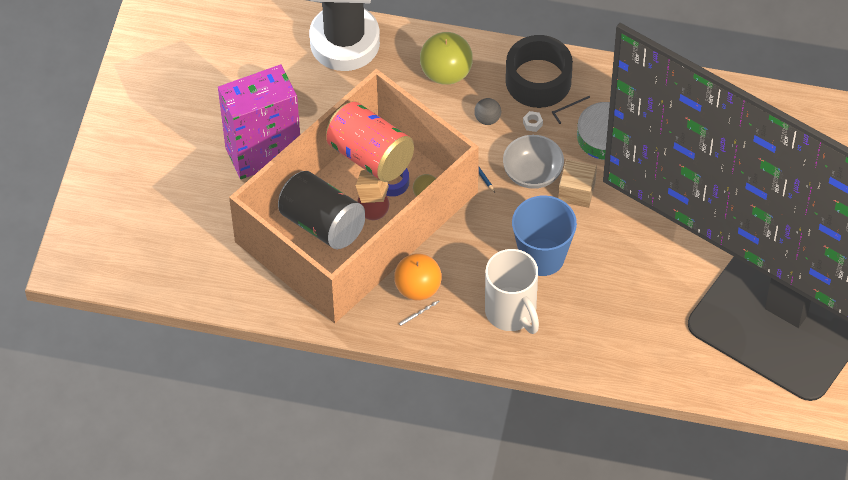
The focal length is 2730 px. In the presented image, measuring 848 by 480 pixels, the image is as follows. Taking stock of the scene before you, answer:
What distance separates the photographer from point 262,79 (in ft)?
12.76

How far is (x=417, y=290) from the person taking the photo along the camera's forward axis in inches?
151.05

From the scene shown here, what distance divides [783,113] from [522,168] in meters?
0.62

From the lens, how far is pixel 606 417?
464.9cm

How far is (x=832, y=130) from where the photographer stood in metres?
4.03

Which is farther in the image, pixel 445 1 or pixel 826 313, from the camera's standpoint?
pixel 445 1

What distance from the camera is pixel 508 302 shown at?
378.5cm

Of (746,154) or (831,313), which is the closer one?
(746,154)

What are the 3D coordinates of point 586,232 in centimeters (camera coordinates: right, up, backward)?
(23.4, 1.1, -393.7)

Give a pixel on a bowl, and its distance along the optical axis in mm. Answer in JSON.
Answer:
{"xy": [533, 161], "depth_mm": 3997}

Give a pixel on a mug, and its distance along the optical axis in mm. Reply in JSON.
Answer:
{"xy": [512, 291], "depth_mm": 3882}

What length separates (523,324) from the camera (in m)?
3.83

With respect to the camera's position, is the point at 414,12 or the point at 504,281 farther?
the point at 414,12

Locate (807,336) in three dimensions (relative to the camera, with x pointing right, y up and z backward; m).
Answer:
(0.538, -0.135, -3.832)

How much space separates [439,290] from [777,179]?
1.850 ft

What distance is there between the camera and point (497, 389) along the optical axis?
4679mm

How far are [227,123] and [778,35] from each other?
1.50 metres

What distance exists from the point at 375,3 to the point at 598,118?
1196mm

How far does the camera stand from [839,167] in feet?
11.36
